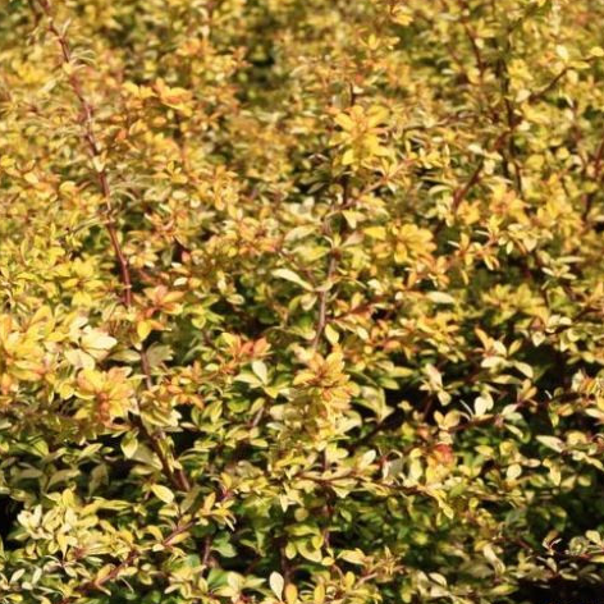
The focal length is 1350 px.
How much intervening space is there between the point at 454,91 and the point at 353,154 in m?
0.85

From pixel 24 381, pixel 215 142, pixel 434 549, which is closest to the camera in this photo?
pixel 24 381

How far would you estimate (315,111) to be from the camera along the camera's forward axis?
3.24m

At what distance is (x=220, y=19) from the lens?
3630mm

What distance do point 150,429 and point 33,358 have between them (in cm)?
34

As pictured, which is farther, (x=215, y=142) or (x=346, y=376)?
(x=215, y=142)

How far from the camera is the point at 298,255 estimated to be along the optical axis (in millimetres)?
2779

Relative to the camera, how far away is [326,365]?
232 cm

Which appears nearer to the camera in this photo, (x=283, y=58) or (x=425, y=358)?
(x=425, y=358)

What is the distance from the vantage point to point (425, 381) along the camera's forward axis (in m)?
2.73

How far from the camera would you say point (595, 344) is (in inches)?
111

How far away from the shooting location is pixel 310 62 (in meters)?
3.29

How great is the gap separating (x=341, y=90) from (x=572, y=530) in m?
1.14

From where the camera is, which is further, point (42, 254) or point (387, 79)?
point (387, 79)

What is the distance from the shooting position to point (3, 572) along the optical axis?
2.46 m

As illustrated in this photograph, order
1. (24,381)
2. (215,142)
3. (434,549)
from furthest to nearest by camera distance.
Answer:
(215,142) > (434,549) > (24,381)

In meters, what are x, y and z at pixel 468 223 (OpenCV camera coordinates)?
(0.35, -0.17, 2.84)

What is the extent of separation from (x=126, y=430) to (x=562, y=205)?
111 centimetres

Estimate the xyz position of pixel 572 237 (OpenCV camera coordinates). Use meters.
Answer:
(0.61, -0.15, 3.03)

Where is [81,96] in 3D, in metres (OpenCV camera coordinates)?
(-0.44, -0.41, 2.71)

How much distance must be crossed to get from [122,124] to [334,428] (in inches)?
31.5

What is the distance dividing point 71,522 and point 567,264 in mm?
1328

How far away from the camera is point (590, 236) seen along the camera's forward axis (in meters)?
3.09
